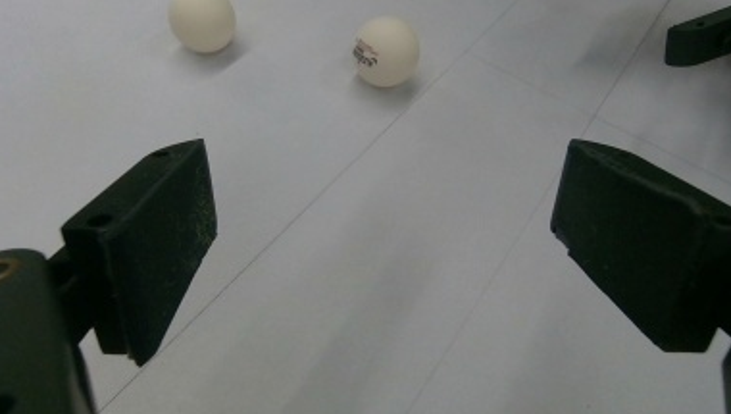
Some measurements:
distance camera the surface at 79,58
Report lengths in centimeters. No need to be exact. 26 centimeters
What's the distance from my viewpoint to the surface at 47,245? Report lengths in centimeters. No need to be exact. 19 centimeters
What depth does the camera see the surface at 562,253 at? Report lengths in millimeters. 205 millimeters
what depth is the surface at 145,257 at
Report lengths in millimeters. 71 millimeters
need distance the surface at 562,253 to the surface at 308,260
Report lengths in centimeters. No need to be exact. 12 centimeters
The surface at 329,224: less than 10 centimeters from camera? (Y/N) N
